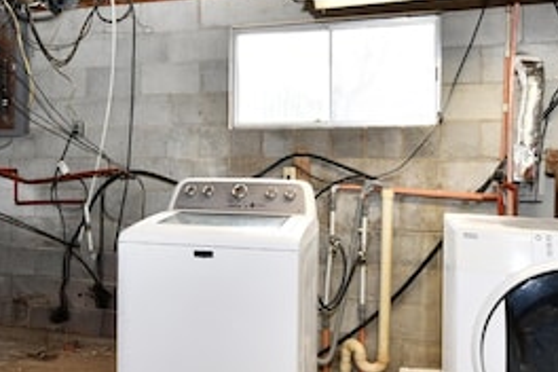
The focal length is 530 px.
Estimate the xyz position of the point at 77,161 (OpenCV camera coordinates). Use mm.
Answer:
(-1318, -160, 3280)

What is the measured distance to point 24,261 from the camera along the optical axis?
11.0 feet

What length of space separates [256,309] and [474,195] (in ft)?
5.07

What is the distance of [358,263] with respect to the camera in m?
2.90

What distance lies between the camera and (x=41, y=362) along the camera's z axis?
3.01m

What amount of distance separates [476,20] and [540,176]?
844 mm

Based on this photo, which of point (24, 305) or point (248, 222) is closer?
point (248, 222)

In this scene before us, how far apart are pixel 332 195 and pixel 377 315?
0.69 metres

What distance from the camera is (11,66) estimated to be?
330 centimetres

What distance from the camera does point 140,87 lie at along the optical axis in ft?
10.5

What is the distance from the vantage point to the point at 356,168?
2.93 metres

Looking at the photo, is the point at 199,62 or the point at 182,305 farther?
the point at 199,62

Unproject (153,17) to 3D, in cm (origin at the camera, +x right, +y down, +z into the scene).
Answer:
(-80, -104, 317)

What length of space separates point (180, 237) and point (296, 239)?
0.37m

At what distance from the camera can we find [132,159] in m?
3.21

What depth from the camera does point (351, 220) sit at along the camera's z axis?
2945mm

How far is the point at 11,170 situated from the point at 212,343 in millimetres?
2329

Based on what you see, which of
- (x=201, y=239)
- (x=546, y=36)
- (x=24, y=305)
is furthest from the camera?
(x=24, y=305)

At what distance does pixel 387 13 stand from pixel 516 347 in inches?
74.2

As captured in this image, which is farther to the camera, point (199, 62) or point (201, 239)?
point (199, 62)

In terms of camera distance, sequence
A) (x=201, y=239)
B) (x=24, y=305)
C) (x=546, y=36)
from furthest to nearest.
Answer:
(x=24, y=305), (x=546, y=36), (x=201, y=239)

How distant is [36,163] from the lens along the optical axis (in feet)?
10.9

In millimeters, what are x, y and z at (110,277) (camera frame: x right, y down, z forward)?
(-1085, 578, 3273)
